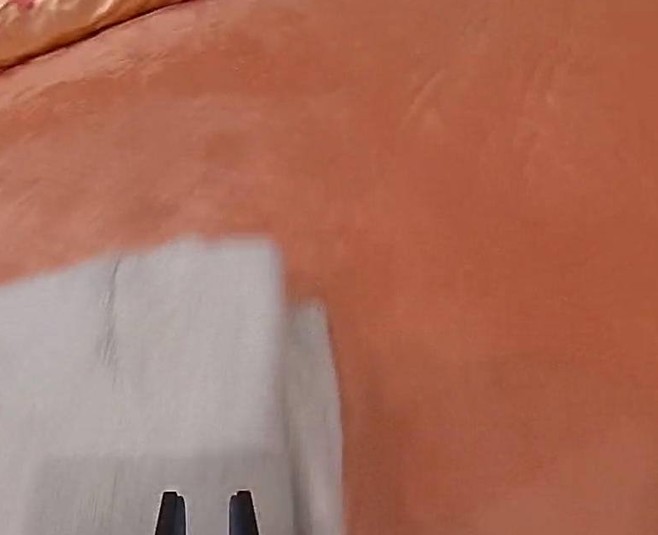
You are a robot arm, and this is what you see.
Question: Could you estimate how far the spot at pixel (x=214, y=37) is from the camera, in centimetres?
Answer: 57.3 cm

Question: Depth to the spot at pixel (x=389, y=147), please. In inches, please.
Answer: 13.8 in

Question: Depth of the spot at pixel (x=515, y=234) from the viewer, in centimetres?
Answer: 27.9 cm

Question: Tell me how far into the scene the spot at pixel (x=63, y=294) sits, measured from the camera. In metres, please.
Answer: 0.218 m

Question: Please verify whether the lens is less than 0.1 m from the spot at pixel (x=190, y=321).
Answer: no

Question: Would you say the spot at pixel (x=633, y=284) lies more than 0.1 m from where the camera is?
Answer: yes

